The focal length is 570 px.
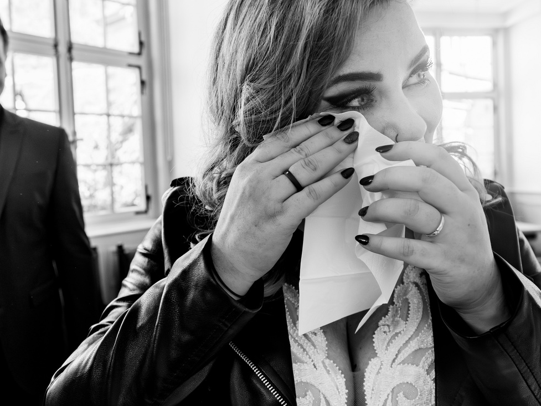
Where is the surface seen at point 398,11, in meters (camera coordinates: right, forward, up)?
(0.16, 0.75, 0.24)

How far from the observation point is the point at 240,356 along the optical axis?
747 millimetres

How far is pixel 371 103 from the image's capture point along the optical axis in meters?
0.72

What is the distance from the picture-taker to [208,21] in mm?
4474

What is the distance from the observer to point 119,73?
4578 millimetres

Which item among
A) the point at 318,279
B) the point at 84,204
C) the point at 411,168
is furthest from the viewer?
the point at 84,204

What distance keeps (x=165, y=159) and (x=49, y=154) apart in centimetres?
287

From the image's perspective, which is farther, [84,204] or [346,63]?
[84,204]

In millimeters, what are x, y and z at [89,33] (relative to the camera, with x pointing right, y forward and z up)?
(-1382, 4310, 1290)

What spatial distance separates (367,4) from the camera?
73 cm

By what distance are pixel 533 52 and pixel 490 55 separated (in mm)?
664

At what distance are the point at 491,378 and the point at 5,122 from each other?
1.88 meters

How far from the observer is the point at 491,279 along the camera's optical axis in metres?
0.62

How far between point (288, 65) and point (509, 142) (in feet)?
27.5

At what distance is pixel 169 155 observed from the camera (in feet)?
16.0

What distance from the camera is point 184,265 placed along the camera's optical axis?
25.6 inches

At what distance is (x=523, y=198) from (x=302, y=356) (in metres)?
8.04

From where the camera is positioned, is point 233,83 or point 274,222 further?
point 233,83

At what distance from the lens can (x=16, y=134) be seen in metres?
1.99

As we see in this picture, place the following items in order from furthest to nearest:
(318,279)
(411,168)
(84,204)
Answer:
(84,204), (318,279), (411,168)

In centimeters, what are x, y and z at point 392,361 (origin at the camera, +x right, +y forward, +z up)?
(17, 78, -22)

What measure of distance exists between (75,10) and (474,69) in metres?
5.95

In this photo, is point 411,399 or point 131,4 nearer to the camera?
point 411,399
